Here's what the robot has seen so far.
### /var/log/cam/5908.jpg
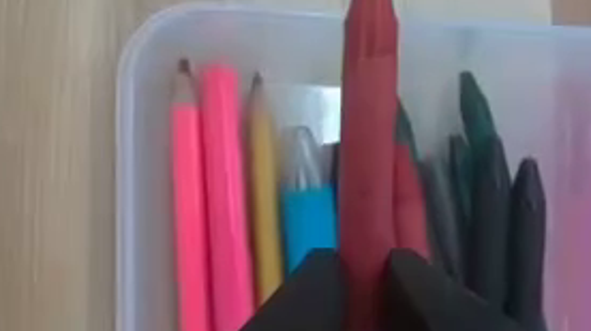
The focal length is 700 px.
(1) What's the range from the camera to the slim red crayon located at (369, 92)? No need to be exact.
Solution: 4 inches
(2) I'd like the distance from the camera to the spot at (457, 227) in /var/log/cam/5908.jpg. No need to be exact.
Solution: 7 inches
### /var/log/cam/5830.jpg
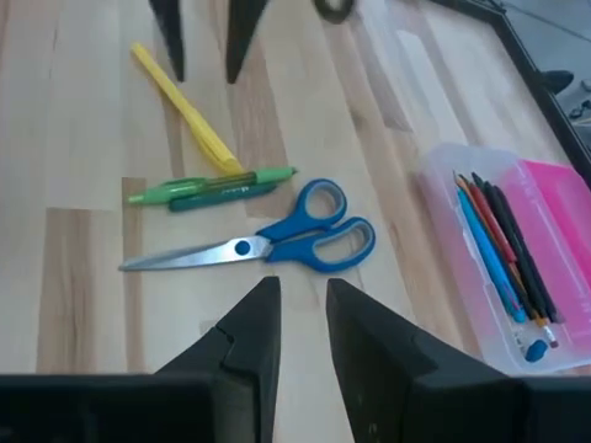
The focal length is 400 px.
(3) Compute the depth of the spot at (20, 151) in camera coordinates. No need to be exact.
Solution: 9 inches
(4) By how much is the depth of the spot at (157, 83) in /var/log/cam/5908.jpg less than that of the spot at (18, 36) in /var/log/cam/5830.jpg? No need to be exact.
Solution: 4 inches
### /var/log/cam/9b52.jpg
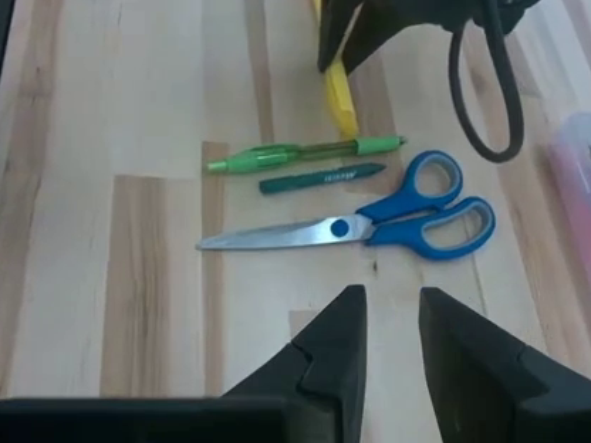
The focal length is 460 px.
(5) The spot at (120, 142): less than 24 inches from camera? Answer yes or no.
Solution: Yes
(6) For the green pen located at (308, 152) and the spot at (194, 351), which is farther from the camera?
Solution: The green pen located at (308, 152)
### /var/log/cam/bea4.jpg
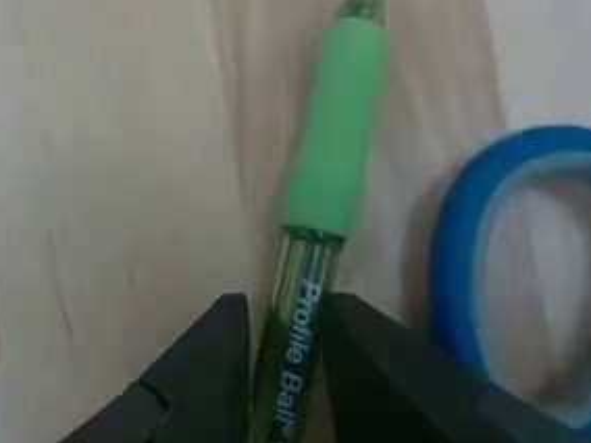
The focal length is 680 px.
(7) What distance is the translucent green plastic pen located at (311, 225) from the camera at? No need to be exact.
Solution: 4 inches
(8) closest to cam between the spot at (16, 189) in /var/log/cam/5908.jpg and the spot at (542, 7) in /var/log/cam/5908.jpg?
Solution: The spot at (16, 189) in /var/log/cam/5908.jpg
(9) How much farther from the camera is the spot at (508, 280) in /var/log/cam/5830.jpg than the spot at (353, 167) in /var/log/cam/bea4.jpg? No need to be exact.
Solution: 11 inches
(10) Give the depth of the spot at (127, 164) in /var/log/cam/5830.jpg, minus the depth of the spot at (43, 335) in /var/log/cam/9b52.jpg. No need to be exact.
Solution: 2 inches
